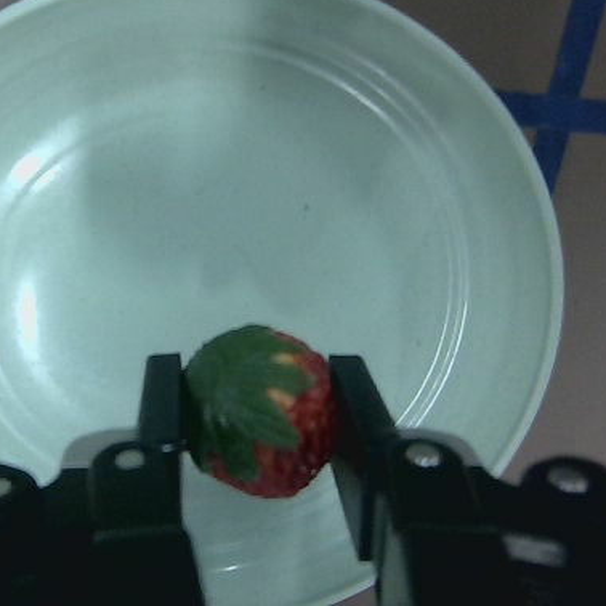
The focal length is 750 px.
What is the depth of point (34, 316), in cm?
20.8
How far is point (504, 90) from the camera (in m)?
0.20
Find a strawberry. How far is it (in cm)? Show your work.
Location: (260, 417)
Opposite edges: (259, 325), (263, 495)
Size in pixels = sqrt((263 - 259)^2 + (495 - 325)^2) = 170 px
True size ≈ 3.1 cm
Depth = focal length * true size / size in pixels = 750 * 3.1 / 170 = 13.7 cm
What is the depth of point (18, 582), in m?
0.10
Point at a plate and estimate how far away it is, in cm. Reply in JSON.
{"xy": [164, 156], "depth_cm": 19.6}
